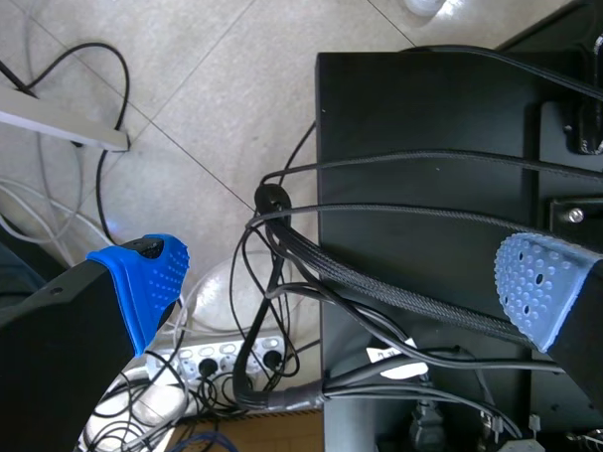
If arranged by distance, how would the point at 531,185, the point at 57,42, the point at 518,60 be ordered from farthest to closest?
the point at 57,42, the point at 531,185, the point at 518,60

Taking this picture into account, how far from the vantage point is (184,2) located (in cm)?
74.5

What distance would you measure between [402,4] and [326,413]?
74.3 cm

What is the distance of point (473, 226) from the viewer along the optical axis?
0.938 feet

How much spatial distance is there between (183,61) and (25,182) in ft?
1.28

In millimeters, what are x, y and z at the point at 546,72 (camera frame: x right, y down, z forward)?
(155, -97, 242)

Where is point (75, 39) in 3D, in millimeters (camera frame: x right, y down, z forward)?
(-428, -355, 753)

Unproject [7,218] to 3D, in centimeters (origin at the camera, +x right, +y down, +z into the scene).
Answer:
(-58.3, -1.6, 78.2)

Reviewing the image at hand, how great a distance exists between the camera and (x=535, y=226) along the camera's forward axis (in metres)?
0.28

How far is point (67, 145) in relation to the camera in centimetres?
76.8

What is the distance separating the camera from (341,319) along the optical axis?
28.9 centimetres

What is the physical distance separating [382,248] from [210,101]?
592mm

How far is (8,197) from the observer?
778 millimetres

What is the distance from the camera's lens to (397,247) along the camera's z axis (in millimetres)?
286

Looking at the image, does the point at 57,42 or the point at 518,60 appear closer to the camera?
the point at 518,60

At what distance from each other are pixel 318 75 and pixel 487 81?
4.77 inches

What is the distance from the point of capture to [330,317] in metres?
0.29

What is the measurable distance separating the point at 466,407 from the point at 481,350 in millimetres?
44

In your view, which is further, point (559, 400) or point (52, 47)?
point (52, 47)

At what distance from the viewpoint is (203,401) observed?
78.4 centimetres

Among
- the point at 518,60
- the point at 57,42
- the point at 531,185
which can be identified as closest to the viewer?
the point at 518,60

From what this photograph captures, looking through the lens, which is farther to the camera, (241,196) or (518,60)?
(241,196)

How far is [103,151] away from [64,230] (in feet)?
0.58
